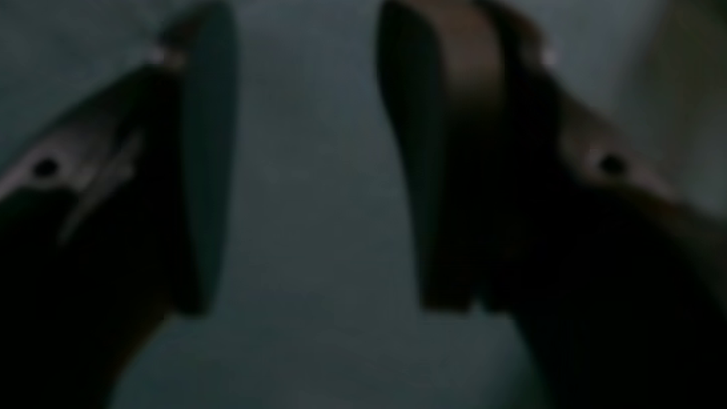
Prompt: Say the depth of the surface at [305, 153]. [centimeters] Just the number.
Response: 23.1

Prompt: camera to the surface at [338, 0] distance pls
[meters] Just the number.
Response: 0.245

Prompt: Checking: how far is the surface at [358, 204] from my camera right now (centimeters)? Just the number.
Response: 22.8

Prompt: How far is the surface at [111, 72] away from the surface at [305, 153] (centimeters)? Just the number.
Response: 7.0

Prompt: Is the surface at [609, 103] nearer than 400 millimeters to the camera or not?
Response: Yes

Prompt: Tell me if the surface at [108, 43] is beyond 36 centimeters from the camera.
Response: No

